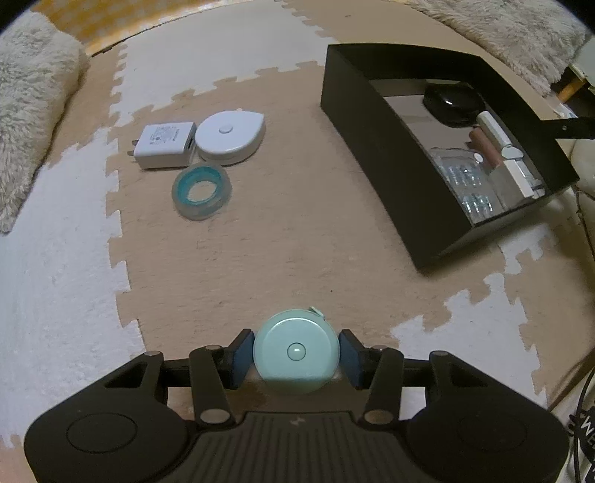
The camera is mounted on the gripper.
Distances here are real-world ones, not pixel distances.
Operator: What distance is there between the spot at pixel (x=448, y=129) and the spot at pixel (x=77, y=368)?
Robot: Roughly 39.9cm.
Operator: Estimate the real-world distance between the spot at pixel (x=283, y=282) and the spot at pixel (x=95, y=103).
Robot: Roughly 33.3cm.
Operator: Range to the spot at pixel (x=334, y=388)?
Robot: Roughly 16.3cm.
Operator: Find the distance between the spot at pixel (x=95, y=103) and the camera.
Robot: Roughly 23.2cm.
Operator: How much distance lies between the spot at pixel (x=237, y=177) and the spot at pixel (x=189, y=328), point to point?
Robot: Roughly 11.7cm.
